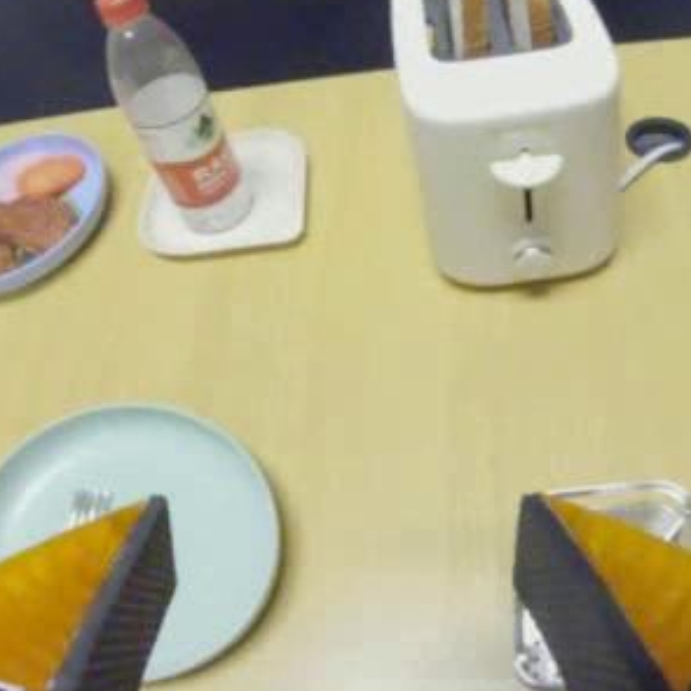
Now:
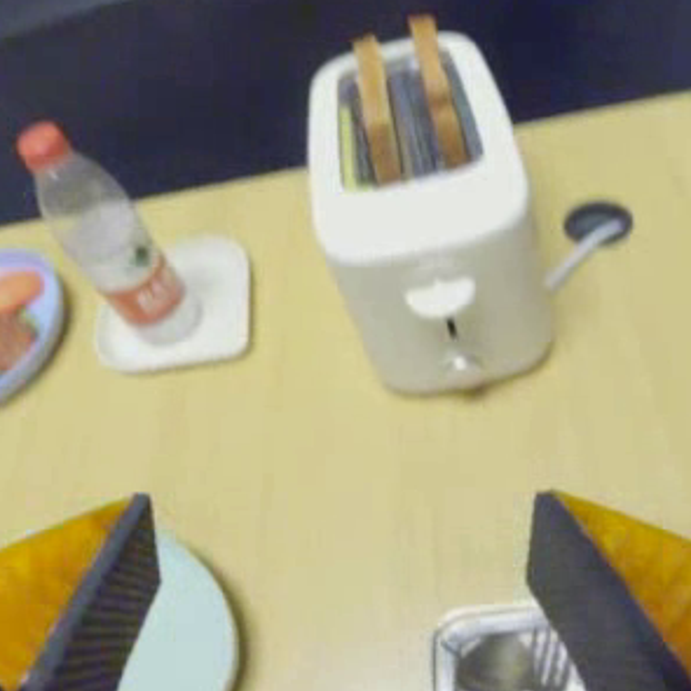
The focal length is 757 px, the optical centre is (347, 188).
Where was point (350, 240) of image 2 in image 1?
[437, 104]
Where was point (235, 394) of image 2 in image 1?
[284, 283]
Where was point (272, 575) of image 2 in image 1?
[316, 476]
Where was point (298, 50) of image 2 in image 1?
out of view
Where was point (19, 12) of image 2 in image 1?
out of view
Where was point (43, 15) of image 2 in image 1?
out of view
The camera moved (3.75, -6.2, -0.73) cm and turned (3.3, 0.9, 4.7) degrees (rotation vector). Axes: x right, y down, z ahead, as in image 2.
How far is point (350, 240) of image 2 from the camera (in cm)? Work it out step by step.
Same point in image 1: (437, 104)
Lens distortion: too large to triangulate
Depth by eye ≈ 40.1 cm
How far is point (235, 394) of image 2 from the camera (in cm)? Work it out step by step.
Same point in image 1: (284, 283)
Lens distortion: too large to triangulate
Depth by eye ≈ 54.1 cm
